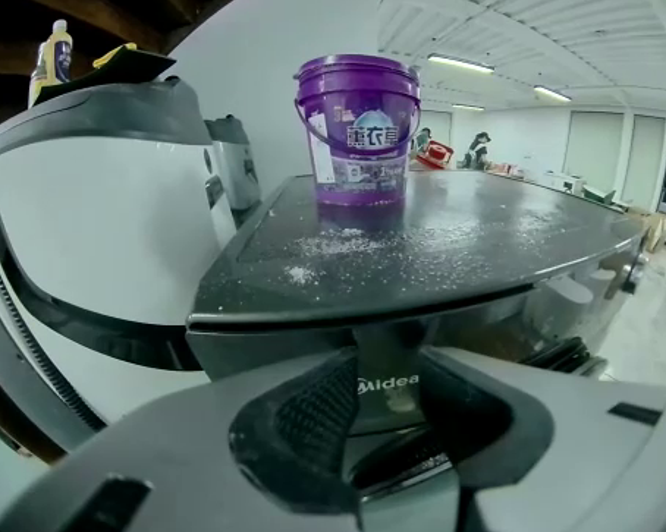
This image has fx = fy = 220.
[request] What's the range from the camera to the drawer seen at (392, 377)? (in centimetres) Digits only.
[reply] 12.4
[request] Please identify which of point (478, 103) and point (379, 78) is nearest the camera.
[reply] point (379, 78)
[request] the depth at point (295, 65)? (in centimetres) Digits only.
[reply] 107.5
